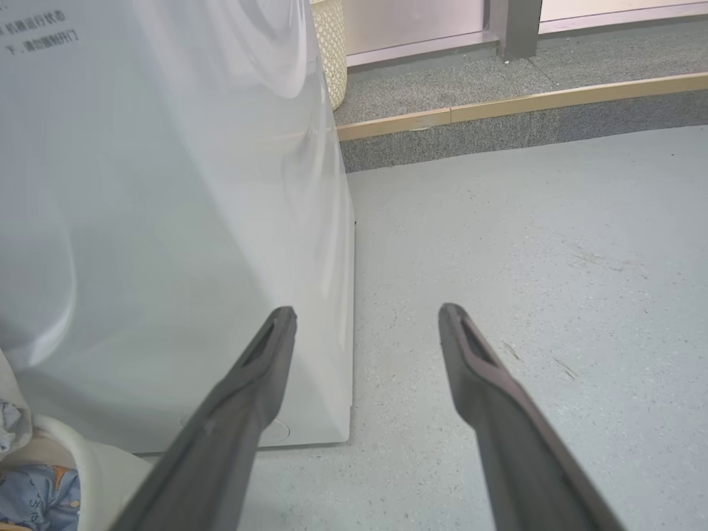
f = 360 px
**Question:** distance camera the washing machine located at (155, 185)
(1) 16.9 cm
(2) 26.3 cm
**Answer:** (1)

**Question:** nearer the camera? the point at (663, 26) or the point at (102, 64)
(1) the point at (102, 64)
(2) the point at (663, 26)
**Answer:** (1)

**Question:** For my depth test, please say which of the point at (360, 381) and the point at (221, 284) is the farther object.
(1) the point at (360, 381)
(2) the point at (221, 284)
**Answer:** (1)

**Question:** depth from camera for the point at (546, 442)
(1) 6.1 cm
(2) 3.4 cm
**Answer:** (1)

